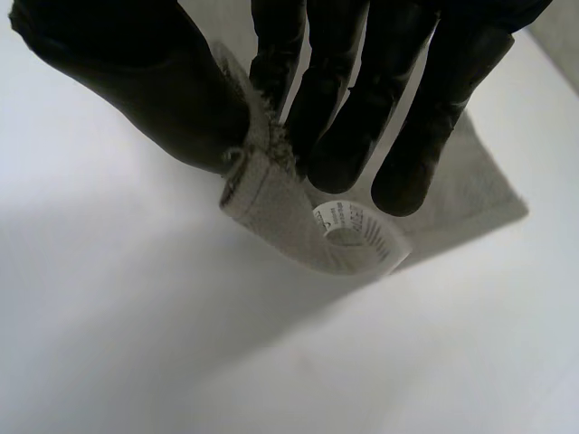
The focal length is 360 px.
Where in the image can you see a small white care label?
[358,220]

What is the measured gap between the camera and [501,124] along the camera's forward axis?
0.453 metres

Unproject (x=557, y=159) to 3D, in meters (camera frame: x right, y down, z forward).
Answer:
(0.360, -0.072, 0.468)

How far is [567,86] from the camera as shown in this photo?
1.905 feet

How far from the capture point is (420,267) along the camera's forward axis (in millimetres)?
322

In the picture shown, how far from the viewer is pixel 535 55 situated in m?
0.584

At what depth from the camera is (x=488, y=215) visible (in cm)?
36.7

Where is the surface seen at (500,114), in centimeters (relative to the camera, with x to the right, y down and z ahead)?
(28.1, -13.1, 46.4)

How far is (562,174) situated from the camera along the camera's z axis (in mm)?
455

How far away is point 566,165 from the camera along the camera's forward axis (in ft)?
1.545

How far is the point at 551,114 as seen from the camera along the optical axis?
0.518 meters
